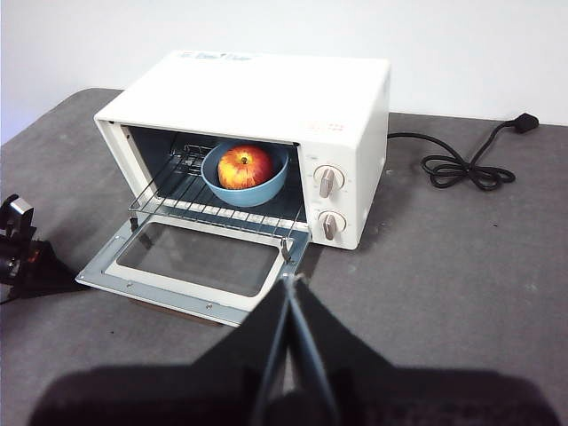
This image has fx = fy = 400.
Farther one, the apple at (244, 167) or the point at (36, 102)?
The point at (36, 102).

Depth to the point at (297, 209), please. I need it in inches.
22.9 inches.

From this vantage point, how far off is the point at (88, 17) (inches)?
35.9 inches.

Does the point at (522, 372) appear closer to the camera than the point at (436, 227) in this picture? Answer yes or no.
Yes.

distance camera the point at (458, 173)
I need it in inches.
25.6 inches.

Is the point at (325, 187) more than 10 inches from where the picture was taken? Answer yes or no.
Yes.

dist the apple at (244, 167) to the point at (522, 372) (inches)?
15.6 inches.

